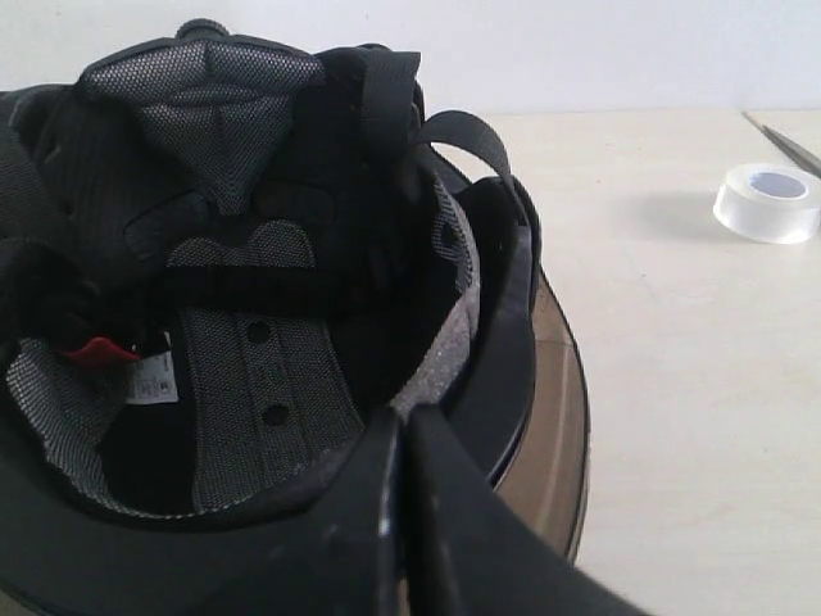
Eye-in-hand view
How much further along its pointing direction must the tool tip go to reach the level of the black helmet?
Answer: 20.9 cm
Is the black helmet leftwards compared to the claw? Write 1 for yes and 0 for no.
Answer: 1
